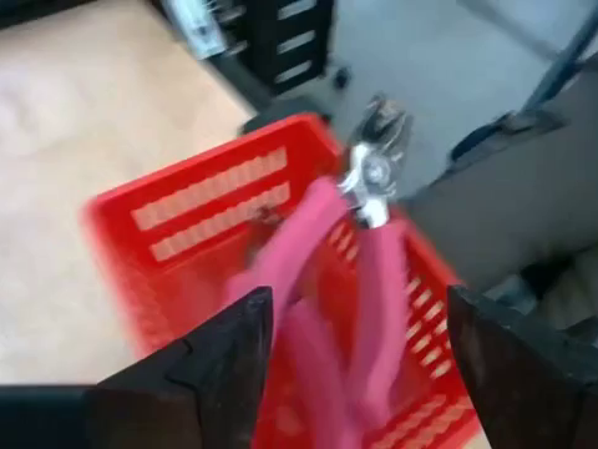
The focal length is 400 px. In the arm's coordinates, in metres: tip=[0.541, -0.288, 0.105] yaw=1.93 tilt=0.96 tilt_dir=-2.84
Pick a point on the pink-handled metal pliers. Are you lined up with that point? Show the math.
Pink-handled metal pliers: pixel (345, 392)
Where the gripper would land if lowered straight down: (336, 359)
Offset right in the picture ≈ 0.003 m
Offset up in the picture ≈ -0.013 m
Picture right, in the arm's axes = (cos(yaw), sin(yaw)) = (cos(1.93), sin(1.93)) = (-0.352, 0.936)
Picture up, in the arm's axes = (-sin(yaw), cos(yaw)) = (-0.936, -0.352)
Move = offset right × picture right + offset up × picture up = 0.003 × (-0.352, 0.936) + (-0.013) × (-0.936, -0.352) = (0.011, 0.007) m
Target = tip + move = (0.541, -0.288) + (0.011, 0.007) = (0.552, -0.281) m
Distance to move = √(0.011² + 0.007²) = 0.013 m
Lined up (within 0.02 m)? 0.013 < 0.02, so yes
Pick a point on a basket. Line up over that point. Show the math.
Basket: pixel (171, 226)
Where the gripper would land if lowered straight down: (336, 359)
Offset right in the picture ≈ -0.071 m
Offset up in the picture ≈ 0.055 m
Picture right, in the arm's axes = (cos(yaw), sin(yaw)) = (cos(1.93), sin(1.93)) = (-0.352, 0.936)
Picture up, in the arm's axes = (-sin(yaw), cos(yaw)) = (-0.936, -0.352)
Move = offset right × picture right + offset up × picture up = -0.071 × (-0.352, 0.936) + 0.055 × (-0.936, -0.352) = (-0.026, -0.086) m
Target = tip + move = (0.541, -0.288) + (-0.026, -0.086) = (0.515, -0.374) m
Distance to move = √((-0.026)² + (-0.086)²) = 0.090 m
Already lined up (within 0.02 m)? 0.090 ≥ 0.02, so no
